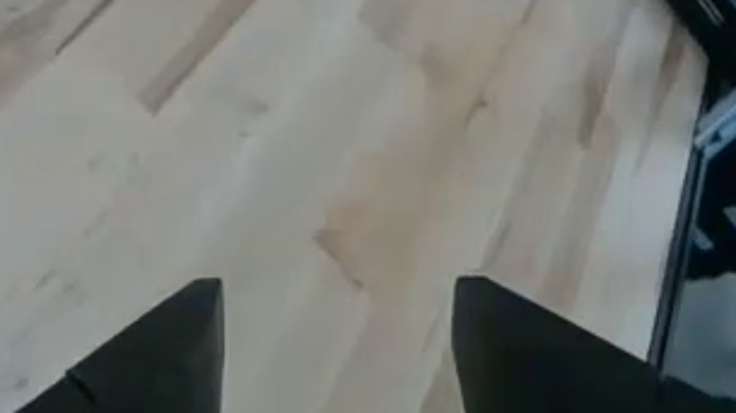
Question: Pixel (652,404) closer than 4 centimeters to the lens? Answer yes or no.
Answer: no

